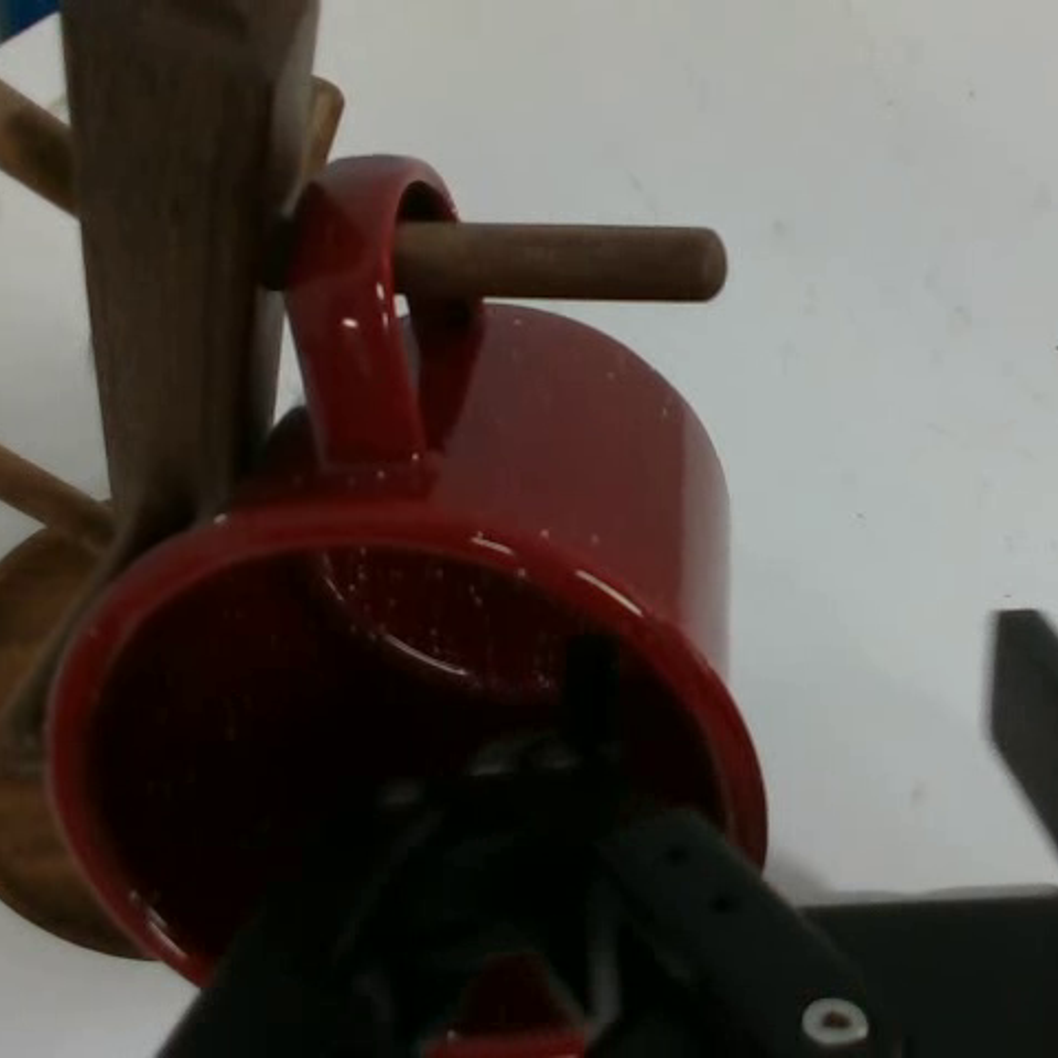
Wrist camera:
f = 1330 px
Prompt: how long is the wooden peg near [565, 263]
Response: 43 mm

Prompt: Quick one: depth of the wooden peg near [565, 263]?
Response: 169 mm

